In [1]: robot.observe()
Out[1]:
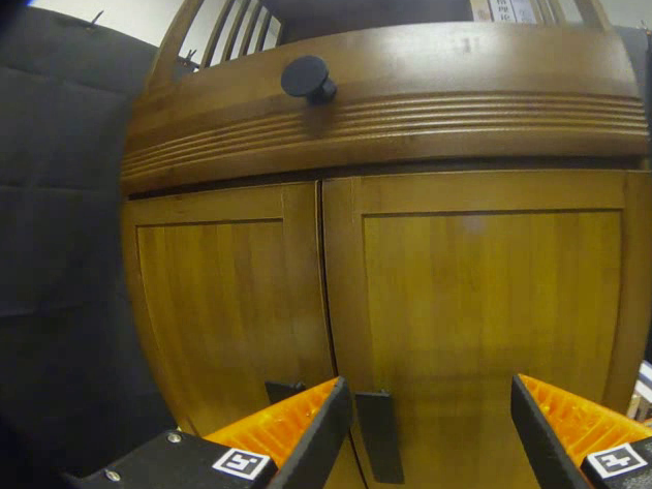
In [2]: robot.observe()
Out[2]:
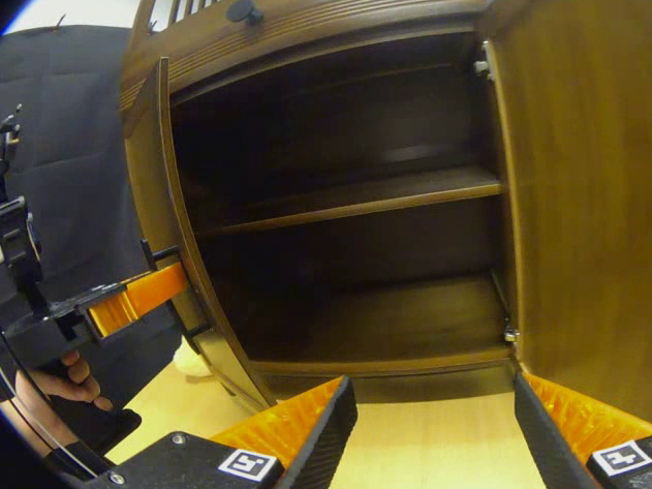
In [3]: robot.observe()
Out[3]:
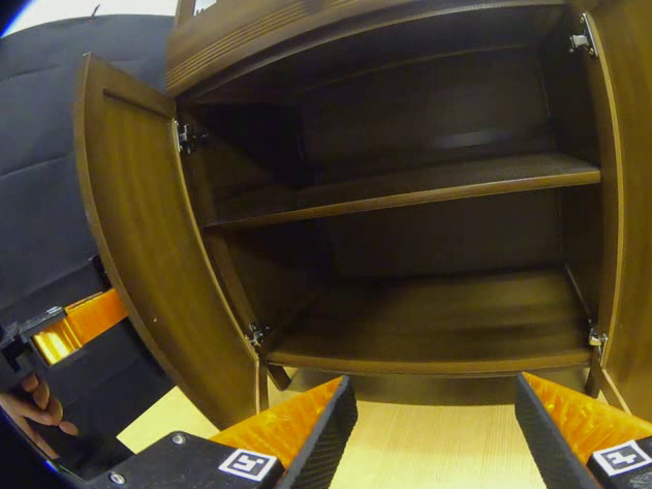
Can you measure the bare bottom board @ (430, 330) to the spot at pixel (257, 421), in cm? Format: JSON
{"answer_cm": 44.3}
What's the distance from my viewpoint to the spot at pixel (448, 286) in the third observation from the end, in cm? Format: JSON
{"answer_cm": 23.0}
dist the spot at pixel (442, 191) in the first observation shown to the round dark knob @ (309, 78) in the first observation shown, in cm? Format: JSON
{"answer_cm": 14.1}
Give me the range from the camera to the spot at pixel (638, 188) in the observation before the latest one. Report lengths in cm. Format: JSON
{"answer_cm": 10.2}
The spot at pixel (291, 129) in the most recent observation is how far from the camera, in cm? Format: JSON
{"answer_cm": 67.1}
